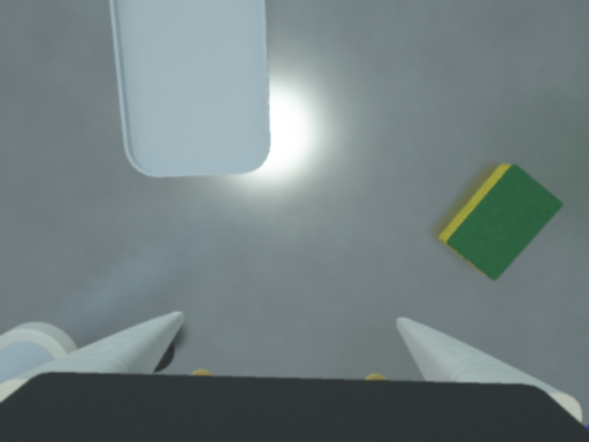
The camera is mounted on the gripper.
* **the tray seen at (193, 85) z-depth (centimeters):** 37.2
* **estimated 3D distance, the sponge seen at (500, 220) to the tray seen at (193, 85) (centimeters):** 31.8
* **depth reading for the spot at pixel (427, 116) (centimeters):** 37.7
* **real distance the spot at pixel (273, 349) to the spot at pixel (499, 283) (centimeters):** 24.7
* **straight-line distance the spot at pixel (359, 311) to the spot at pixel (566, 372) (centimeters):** 23.4
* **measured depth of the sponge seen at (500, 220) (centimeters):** 36.5
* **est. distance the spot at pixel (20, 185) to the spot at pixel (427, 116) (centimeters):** 41.2
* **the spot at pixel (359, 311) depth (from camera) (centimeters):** 40.9
